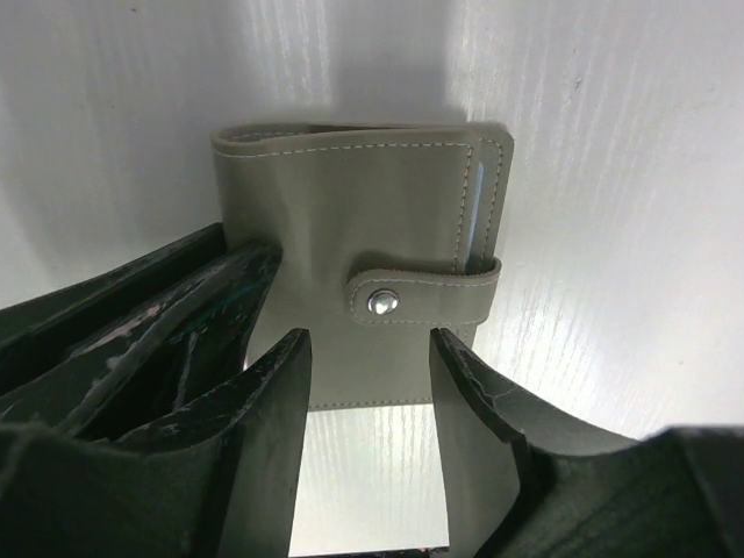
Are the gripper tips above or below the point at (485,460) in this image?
above
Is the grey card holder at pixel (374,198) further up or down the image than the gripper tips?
up
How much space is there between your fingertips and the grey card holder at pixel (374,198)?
41 mm
